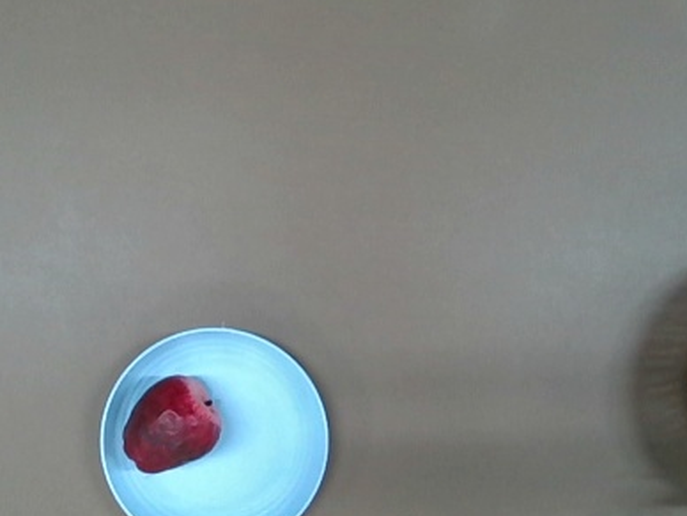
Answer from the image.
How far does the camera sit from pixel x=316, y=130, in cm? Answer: 63.6 cm.
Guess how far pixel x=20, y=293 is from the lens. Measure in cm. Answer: Approximately 58.6 cm.
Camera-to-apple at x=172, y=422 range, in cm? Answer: About 52.3 cm from the camera.
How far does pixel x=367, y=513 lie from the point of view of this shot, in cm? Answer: The depth is 61.1 cm.
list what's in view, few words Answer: red apple, light blue plate, brownish-grey table, blurry brown object at right edge
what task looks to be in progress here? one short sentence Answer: It looks like a pick-and-place task, either putting a fruit on a plate or taking it off.
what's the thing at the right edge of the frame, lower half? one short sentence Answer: It's a blurry brown rounded object, mostly cut off, so I can't tell exactly what it is.
